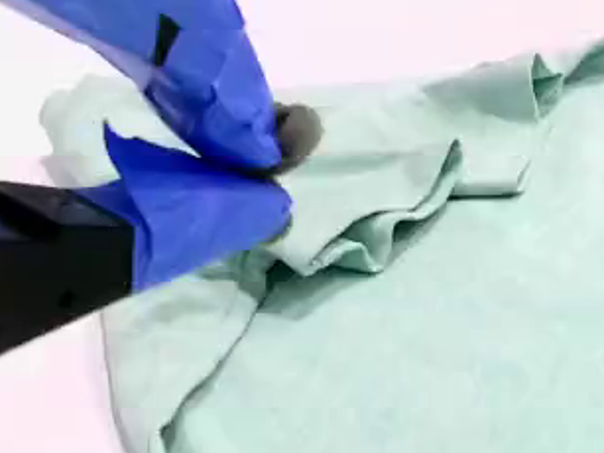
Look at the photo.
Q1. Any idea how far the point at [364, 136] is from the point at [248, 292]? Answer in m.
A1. 0.083 m

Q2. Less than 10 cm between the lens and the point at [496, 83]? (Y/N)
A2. N

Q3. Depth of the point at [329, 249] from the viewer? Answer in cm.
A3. 19.3 cm

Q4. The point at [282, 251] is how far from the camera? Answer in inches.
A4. 7.7 in

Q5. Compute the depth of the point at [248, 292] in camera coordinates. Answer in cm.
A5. 19.6 cm

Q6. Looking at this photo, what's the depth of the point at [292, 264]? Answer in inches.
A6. 7.5 in

